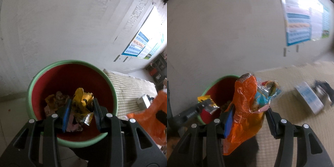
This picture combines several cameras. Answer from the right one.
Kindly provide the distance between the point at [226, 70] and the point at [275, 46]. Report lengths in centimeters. 39.3
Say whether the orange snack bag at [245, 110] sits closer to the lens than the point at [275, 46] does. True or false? True
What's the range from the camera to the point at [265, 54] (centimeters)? 53.5
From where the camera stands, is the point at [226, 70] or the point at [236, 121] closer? point at [236, 121]
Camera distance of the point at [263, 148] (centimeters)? 16.8
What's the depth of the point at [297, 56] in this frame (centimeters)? 67.7
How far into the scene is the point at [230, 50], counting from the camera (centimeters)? 42.1
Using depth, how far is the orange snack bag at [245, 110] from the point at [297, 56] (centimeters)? 82.9
